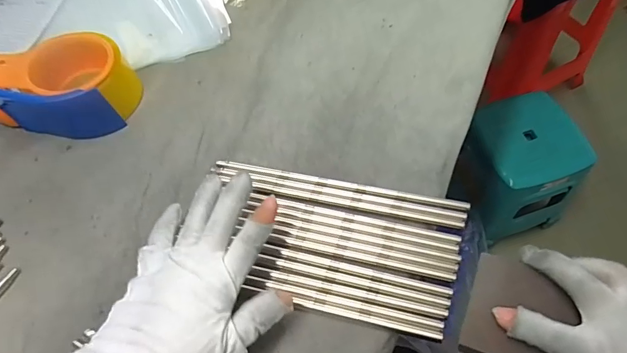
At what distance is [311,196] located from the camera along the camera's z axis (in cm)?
33.7

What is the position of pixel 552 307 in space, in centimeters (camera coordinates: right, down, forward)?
(15.8, 8.7, 24.5)

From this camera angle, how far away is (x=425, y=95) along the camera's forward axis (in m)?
0.389

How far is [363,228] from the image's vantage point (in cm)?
31.6

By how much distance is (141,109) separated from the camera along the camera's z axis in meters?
0.420

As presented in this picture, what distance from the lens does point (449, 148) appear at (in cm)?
35.2

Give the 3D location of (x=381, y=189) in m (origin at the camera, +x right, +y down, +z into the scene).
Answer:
(0.059, 0.011, 0.334)

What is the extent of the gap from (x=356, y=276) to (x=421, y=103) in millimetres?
189

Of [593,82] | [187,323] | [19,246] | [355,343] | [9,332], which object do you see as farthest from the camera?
[593,82]

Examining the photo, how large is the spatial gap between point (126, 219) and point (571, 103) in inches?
59.00

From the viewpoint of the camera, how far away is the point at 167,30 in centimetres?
46.1

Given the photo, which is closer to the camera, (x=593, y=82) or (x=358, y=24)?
(x=358, y=24)

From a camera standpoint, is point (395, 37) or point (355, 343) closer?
point (355, 343)

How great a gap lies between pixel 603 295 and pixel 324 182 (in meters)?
0.215

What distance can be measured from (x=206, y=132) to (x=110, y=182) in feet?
0.313

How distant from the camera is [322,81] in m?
0.410

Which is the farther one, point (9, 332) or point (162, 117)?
point (162, 117)

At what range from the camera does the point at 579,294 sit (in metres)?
0.229

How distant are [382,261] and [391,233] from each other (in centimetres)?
2.5

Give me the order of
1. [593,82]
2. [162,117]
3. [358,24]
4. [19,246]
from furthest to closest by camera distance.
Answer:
[593,82], [358,24], [162,117], [19,246]

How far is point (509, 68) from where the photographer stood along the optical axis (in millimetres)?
1129

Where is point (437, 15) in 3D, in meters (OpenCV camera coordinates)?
(0.145, -0.187, 0.449)

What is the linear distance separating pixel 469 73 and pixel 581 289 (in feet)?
0.790
